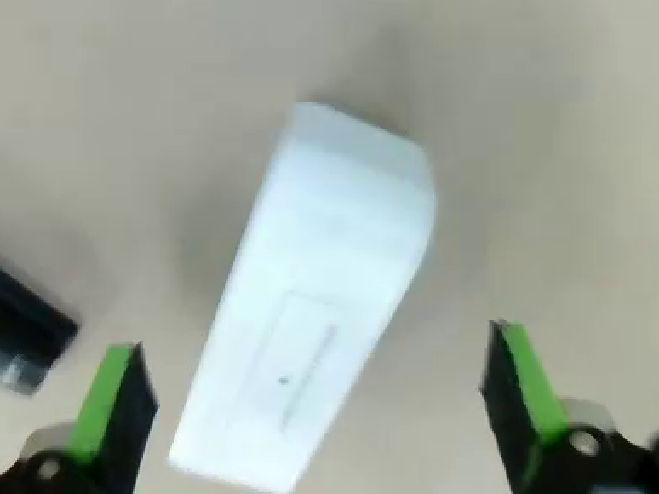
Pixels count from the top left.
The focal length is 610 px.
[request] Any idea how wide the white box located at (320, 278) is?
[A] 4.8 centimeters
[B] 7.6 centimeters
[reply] [A] 4.8 centimeters
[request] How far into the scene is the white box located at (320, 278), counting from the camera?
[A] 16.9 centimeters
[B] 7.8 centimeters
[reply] [A] 16.9 centimeters
